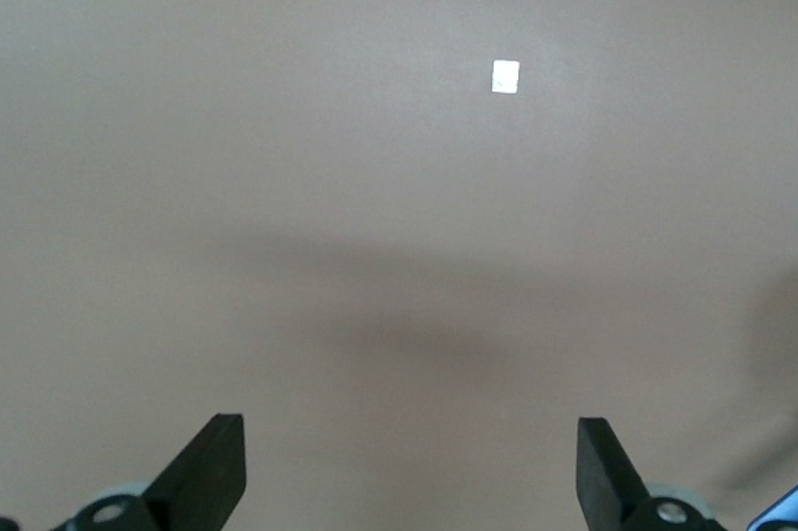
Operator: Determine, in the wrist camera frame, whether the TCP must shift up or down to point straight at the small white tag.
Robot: up
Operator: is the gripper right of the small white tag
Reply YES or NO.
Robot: NO
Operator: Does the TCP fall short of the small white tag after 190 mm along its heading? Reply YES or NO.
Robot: YES
